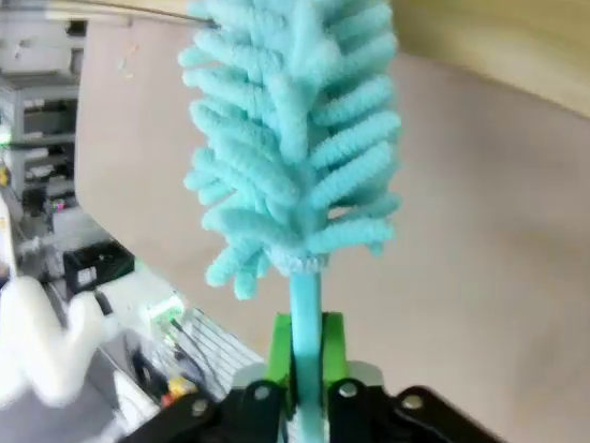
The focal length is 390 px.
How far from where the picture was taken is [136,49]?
1.851ft

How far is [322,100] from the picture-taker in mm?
97

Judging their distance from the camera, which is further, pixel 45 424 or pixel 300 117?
pixel 45 424

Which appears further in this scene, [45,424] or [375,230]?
[45,424]

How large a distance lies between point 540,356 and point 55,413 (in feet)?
12.901

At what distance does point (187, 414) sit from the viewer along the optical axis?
9.2 centimetres

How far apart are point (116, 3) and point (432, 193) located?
1.204 ft

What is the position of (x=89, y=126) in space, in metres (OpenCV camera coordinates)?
(-0.427, -0.197, 0.714)

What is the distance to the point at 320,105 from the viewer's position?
97mm

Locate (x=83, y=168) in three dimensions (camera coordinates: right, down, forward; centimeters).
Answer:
(-47.3, -11.6, 77.5)

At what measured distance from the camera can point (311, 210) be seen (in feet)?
0.331

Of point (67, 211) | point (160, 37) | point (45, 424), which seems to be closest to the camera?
point (160, 37)

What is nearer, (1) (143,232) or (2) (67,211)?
(1) (143,232)

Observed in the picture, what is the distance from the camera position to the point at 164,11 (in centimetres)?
27.7

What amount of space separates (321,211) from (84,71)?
79.9cm

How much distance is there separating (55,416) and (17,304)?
324.0cm

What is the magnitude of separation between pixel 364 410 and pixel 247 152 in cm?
7.3

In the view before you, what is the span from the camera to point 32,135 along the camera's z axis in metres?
1.945

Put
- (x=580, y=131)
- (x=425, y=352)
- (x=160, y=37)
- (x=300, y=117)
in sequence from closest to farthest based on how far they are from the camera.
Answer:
(x=300, y=117) < (x=580, y=131) < (x=425, y=352) < (x=160, y=37)

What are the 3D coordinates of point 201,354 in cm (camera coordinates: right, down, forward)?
(-23.3, 32.7, 90.3)

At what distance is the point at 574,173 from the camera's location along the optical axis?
268 millimetres

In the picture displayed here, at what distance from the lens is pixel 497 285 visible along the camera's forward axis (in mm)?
337

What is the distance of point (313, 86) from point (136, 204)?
641 mm
